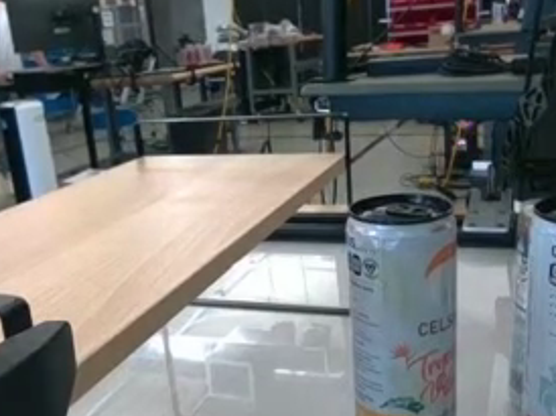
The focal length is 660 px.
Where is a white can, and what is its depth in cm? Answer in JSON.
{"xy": [400, 224], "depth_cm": 32.6}
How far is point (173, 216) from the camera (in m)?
0.41
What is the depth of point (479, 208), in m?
0.81
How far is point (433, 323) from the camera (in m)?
0.34
